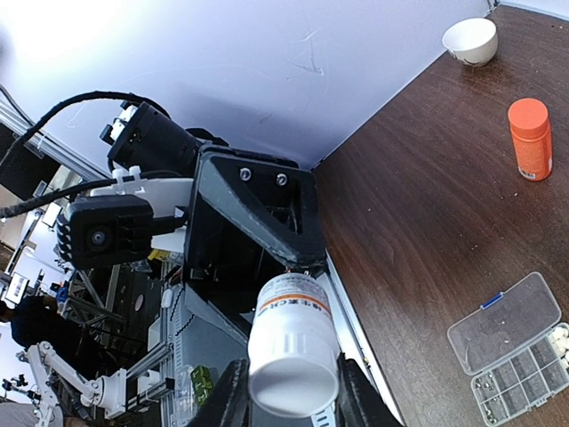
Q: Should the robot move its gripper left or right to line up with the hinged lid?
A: Right.
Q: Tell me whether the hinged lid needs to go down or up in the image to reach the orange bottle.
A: Up.
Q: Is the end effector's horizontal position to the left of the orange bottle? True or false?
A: True.
